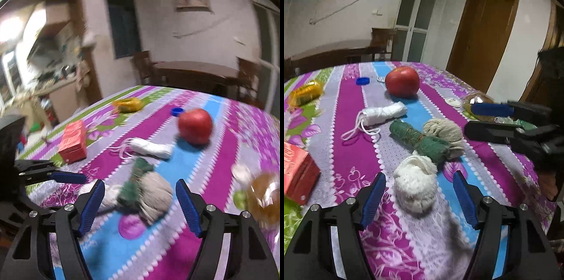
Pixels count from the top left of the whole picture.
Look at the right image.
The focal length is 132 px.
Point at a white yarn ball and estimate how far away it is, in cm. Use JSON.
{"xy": [415, 185], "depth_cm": 11.7}
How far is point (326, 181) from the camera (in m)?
0.12
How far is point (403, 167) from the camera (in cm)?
13.2
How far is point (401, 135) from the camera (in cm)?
18.9
